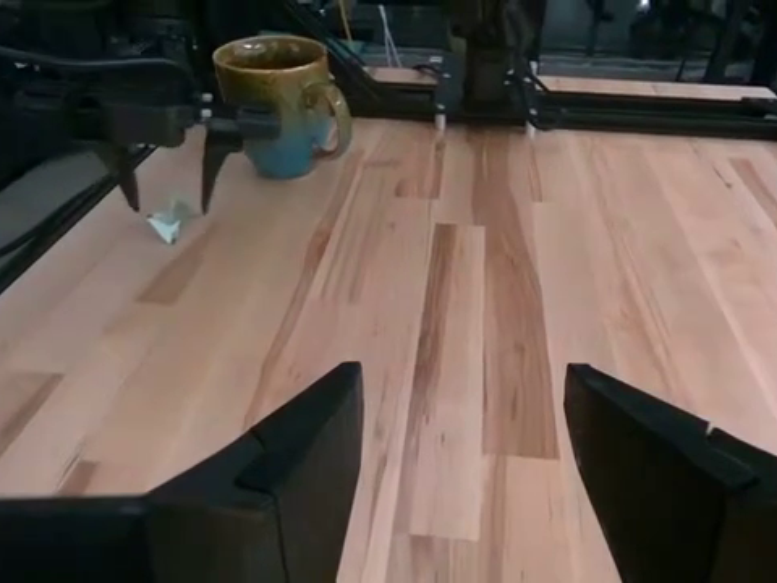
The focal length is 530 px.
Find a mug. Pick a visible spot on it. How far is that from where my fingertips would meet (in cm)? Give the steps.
Where the fingertips would meet: at (473, 383), depth ~ 10.9 cm
Mug: at (274, 99), depth ~ 44.4 cm
Forward = object depth - fingertip depth = 44.4 - 10.9 = 33.5 cm
Right of the fingertips ~ -13.6 cm
Down from the fingertips ~ -18.3 cm
Straight-line distance = sqrt(forward**2 + right**2 + down**2) = sqrt(33.5**2 + (-13.6)**2 + (-18.3)**2) = 40.5 cm
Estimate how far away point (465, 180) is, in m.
0.527
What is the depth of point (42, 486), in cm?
27.1
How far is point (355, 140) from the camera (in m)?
0.594
